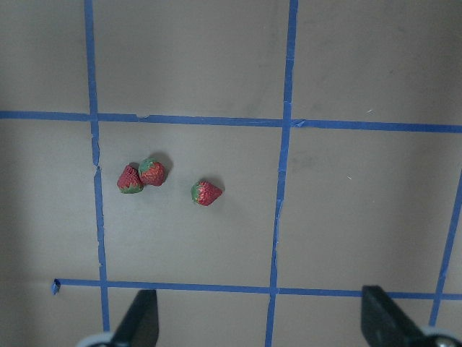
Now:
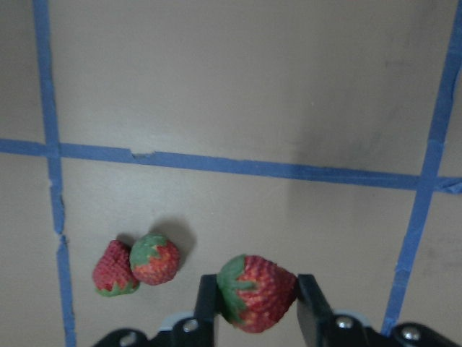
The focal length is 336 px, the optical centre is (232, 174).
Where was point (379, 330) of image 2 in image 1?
[274, 207]
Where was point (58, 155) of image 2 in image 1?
[96, 119]
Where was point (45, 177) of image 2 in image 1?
[89, 132]
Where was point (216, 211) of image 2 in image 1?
[183, 145]
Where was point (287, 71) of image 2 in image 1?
[213, 71]
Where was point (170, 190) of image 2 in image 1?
[158, 135]
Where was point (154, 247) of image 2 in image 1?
[151, 162]
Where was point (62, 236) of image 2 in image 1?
[97, 166]
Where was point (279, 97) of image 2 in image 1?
[210, 84]
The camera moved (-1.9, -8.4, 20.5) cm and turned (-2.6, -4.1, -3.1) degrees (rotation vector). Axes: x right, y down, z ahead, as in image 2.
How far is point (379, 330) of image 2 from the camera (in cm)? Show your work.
Match in image 1: (274, 207)
Lens distortion: small
With the camera's turn undone = (274, 207) rotated by (2.6, 4.1, 3.1) degrees = (297, 195)
Shift in y = 195 - 330 = -135 px
Pixels from centre = 195 - 174 = 21 px
Depth = (focal length · move down - pixels from centre · move ahead) / shift = (336 · (-8.4) - 21 · 20.5) / (-135) = (-2822.4 - 430.5) / (-135) = -3252.9 / (-135) = 24.1 cm
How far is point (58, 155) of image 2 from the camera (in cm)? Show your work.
Match in image 1: (96, 119)
Lens distortion: small
With the camera's turn undone = (96, 119) rotated by (2.6, 4.1, 3.1) degrees = (126, 98)
Shift in x = 126 - 58 = 68 px
Pixels from centre = 126 - 232 = -106 px
Depth = (focal length · move right - pixels from centre · move ahead) / shift = (336 · (-1.9) - (-106) · 20.5) / 68 = (-638.4 - (-2173)) / 68 = 1534.6 / 68 = 22.6 cm
